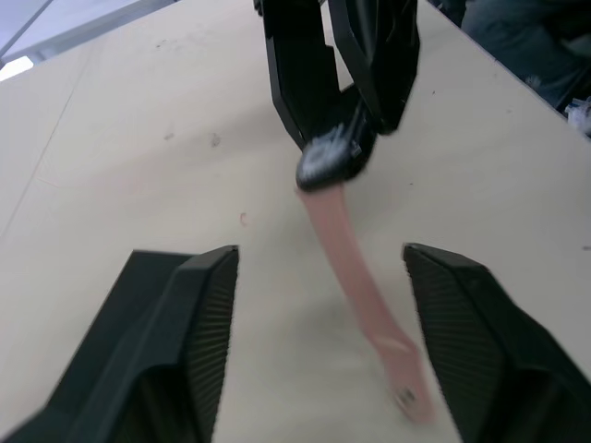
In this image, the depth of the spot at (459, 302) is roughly 0.071 m.
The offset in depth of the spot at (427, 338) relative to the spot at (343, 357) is -0.042 m.
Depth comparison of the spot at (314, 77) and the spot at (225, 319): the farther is the spot at (314, 77).
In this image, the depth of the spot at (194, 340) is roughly 0.061 m.
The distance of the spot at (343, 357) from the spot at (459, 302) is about 0.071 m.
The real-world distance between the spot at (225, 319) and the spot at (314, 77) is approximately 0.096 m.
